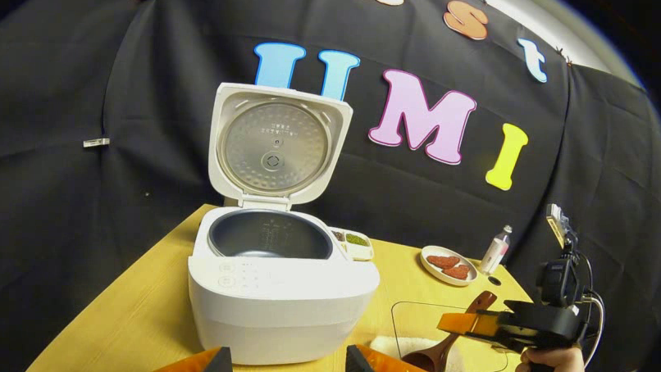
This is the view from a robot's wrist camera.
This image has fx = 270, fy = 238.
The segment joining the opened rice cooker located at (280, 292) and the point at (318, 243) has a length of 9 inches.
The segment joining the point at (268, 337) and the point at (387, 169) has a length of 28 inches.
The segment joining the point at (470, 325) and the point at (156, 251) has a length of 25 inches.
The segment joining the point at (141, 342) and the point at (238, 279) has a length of 9 inches.
